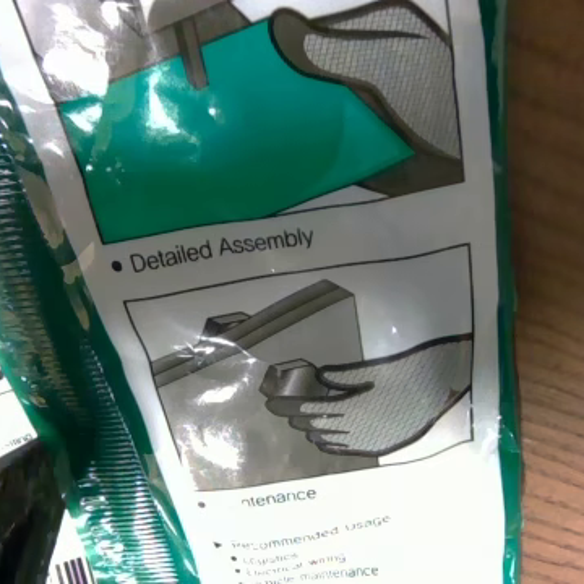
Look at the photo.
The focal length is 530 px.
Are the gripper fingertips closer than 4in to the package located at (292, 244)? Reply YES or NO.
YES.
